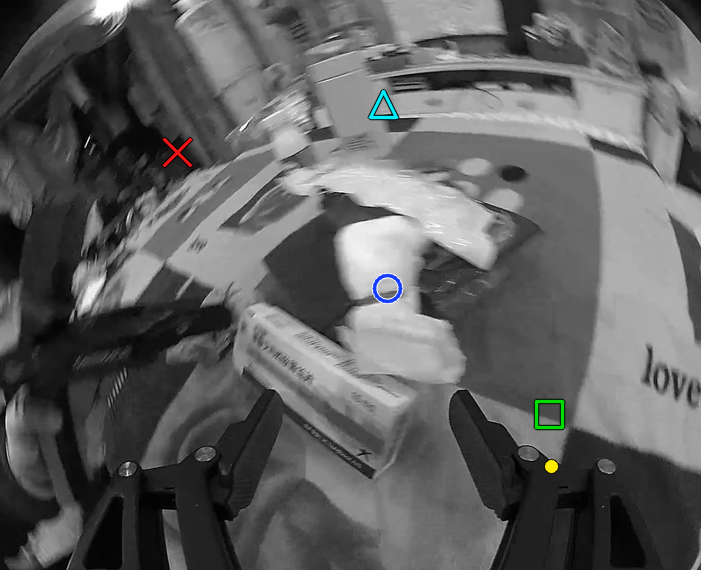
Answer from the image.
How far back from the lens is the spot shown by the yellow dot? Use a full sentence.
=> Looking through the camera, the spot shown by the yellow dot is about 2.2 inches away.
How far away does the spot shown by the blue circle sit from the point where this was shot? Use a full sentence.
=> The estimated depth of the spot shown by the blue circle from the camera is 5.1 inches.
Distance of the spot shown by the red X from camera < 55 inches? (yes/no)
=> no
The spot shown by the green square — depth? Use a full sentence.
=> Seen from the camera, the spot shown by the green square lies at a depth of 4.2 inches.
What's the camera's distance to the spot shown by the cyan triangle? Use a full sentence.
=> The distance from the camera to the spot shown by the cyan triangle is 63.2 inches.
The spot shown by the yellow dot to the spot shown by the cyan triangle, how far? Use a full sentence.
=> The estimated distance from the spot shown by the cyan triangle to the spot shown by the yellow dot is 77.8 inches.
